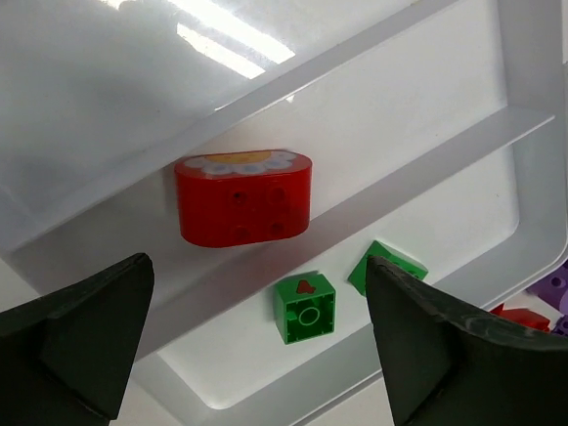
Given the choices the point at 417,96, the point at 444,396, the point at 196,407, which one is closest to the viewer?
the point at 444,396

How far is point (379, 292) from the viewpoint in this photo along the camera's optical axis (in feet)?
0.43

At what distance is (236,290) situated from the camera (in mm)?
204

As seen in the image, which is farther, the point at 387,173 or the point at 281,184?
the point at 387,173

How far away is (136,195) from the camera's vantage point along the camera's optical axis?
0.604ft

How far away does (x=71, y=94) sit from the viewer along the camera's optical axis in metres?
0.16

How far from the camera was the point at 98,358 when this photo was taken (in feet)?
0.33

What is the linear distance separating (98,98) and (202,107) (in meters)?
0.04

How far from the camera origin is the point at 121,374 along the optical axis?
0.386 ft

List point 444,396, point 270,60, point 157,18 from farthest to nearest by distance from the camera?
1. point 270,60
2. point 157,18
3. point 444,396

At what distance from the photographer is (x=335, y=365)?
0.26m

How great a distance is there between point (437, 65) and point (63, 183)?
0.651 feet

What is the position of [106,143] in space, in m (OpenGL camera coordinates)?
(-0.080, 0.031, -0.170)

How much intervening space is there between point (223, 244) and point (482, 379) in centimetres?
11.8

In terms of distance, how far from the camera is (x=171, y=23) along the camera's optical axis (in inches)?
6.31

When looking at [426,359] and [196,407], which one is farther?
[196,407]

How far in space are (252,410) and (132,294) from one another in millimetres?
170

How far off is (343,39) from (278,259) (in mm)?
116

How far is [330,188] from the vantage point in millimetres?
218

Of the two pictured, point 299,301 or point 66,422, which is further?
point 299,301

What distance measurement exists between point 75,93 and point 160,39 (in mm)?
42

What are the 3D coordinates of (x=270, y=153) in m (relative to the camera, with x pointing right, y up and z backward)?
(-0.007, 0.029, -0.190)

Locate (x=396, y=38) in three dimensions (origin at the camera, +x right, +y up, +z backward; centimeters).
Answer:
(5.7, 8.8, -19.6)
